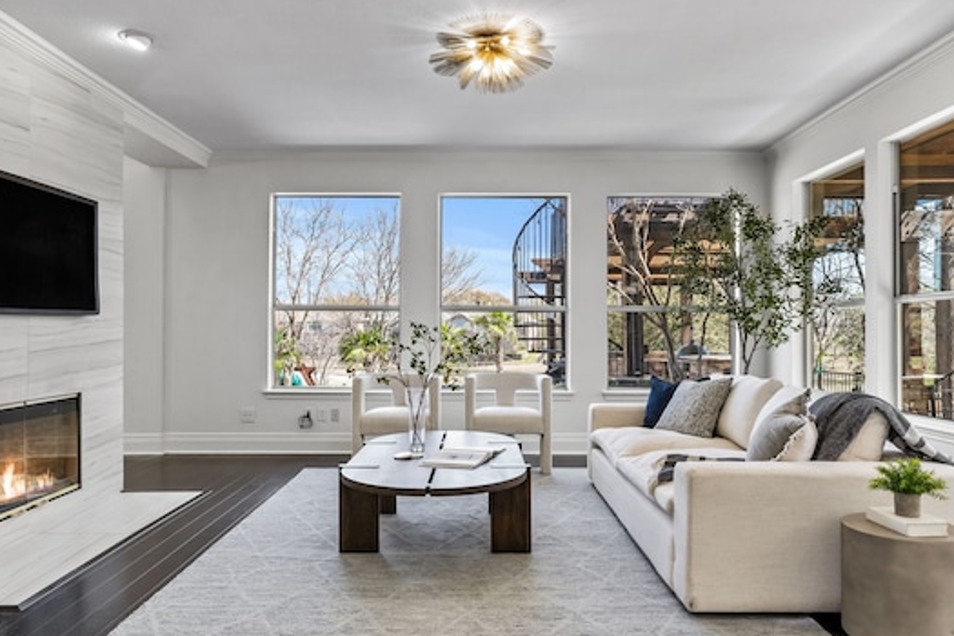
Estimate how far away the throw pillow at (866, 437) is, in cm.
262.9
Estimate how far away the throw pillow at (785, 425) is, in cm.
271.1
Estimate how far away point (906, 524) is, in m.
2.168
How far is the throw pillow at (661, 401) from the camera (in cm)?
451.6
